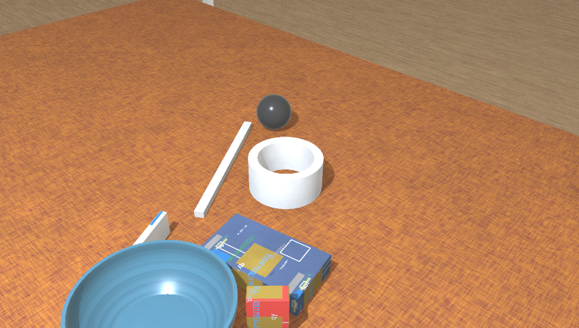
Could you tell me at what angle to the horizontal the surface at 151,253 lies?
About 75°.

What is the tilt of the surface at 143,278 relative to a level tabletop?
About 43°.

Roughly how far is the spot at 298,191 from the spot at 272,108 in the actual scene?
About 19 cm.

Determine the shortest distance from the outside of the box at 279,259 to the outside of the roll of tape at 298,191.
About 6 cm.

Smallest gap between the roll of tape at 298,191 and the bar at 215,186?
About 4 cm.

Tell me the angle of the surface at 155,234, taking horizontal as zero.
About 89°.

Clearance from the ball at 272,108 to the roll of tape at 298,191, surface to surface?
About 8 cm.

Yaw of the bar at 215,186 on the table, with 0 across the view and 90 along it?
About 78°.

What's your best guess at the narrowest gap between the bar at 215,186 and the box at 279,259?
About 5 cm.

